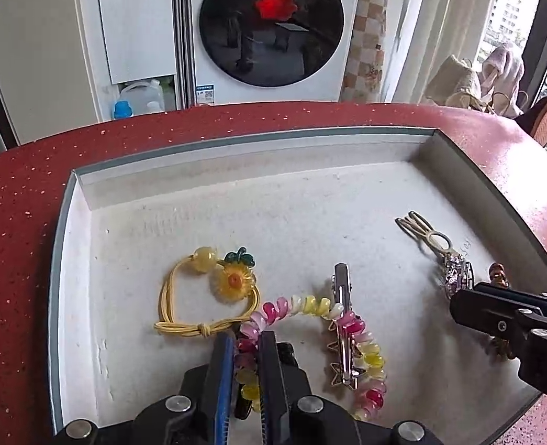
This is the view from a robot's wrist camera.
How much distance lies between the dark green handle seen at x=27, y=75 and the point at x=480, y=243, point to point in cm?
Not in this picture
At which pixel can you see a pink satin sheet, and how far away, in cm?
No pink satin sheet visible
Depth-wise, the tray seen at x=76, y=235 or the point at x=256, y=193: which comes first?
tray seen at x=76, y=235
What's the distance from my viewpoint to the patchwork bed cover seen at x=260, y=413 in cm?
No patchwork bed cover in this image
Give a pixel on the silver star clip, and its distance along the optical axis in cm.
x=343, y=351, 13.7 cm
